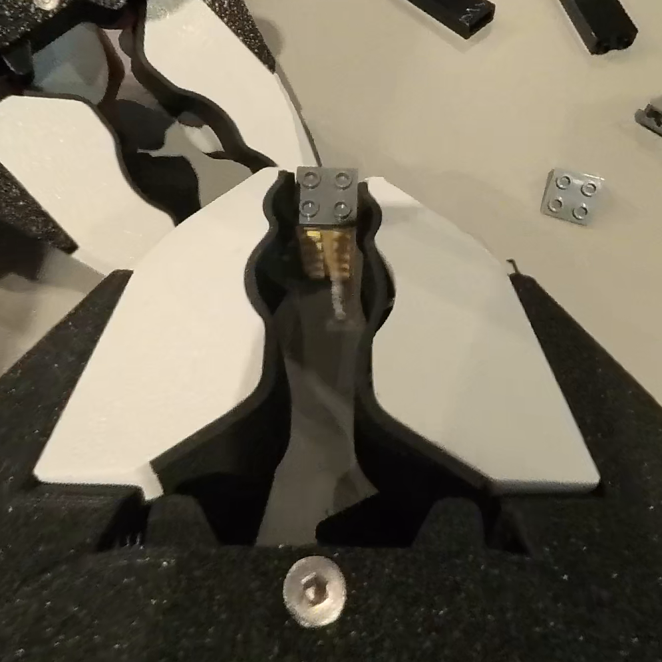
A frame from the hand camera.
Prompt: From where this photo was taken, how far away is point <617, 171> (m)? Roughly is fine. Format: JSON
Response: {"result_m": 0.18}

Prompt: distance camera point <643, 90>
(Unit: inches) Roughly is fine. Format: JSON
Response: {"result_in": 7}

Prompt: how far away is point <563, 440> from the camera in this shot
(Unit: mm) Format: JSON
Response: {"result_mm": 72}

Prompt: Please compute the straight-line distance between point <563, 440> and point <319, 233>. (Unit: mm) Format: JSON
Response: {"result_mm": 81}

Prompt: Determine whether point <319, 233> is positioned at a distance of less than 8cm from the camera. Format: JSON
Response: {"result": false}

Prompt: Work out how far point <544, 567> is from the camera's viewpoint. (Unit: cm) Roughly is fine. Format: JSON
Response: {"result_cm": 6}

